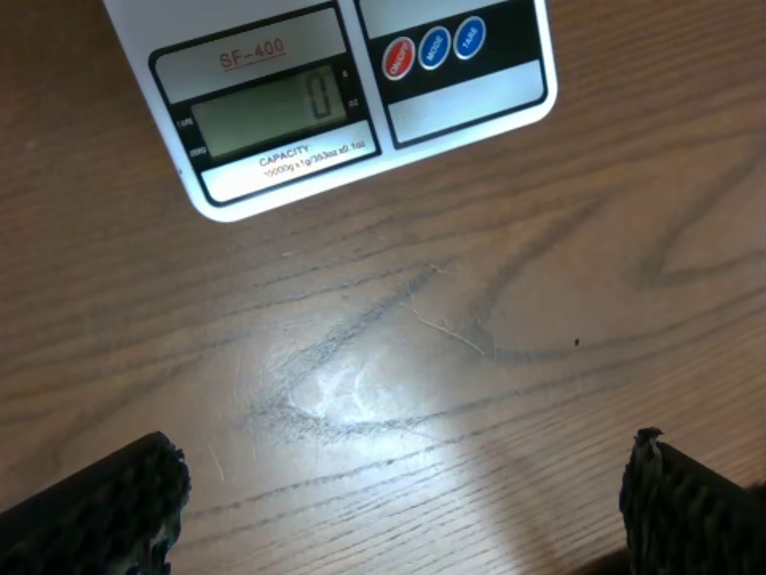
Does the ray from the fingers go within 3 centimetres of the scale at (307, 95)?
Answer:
no
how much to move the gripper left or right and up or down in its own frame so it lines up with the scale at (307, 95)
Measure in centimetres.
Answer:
3.6 centimetres to the left; 5.3 centimetres up
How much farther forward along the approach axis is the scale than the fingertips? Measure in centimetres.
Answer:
roughly 12.7 centimetres
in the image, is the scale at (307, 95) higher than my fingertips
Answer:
yes
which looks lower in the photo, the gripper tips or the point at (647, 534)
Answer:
the point at (647, 534)
